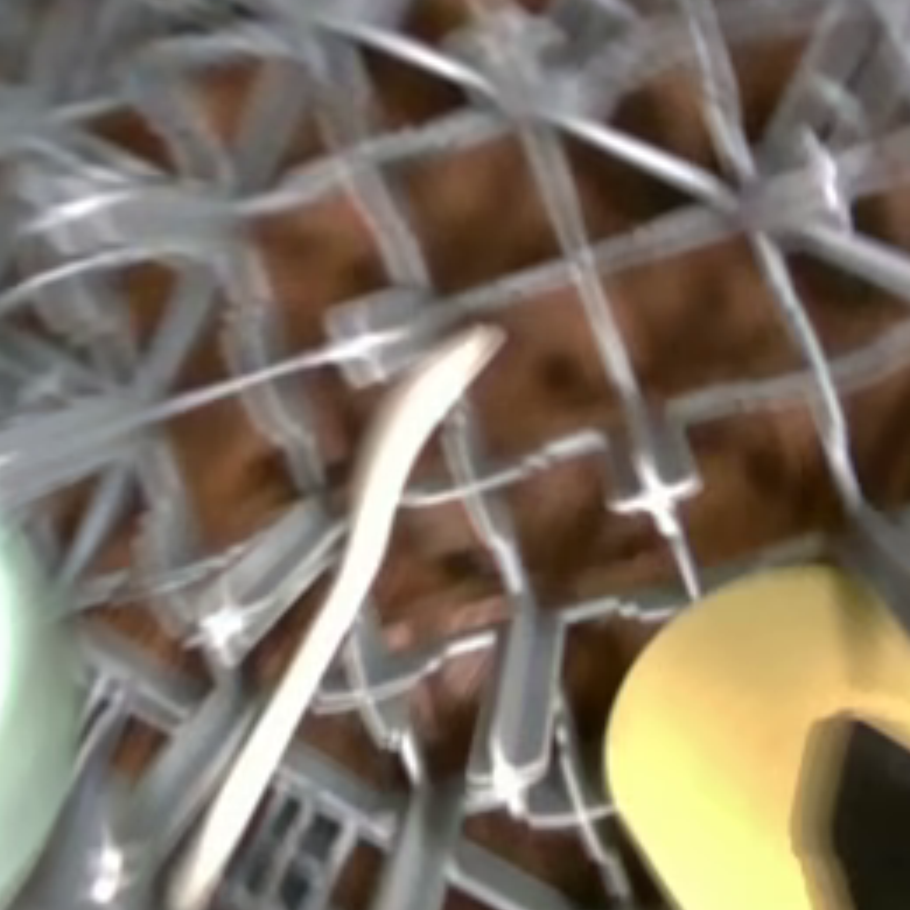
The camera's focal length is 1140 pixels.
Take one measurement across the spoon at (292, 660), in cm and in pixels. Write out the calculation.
Actual size: about 15.5 cm
Edge pixels: (165, 903), (466, 330)
Size in pixels = sqrt((466 - 165)^2 + (903 - 330)^2) = 647 px
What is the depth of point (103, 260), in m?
0.267
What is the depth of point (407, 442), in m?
0.244
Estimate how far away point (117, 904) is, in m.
0.260
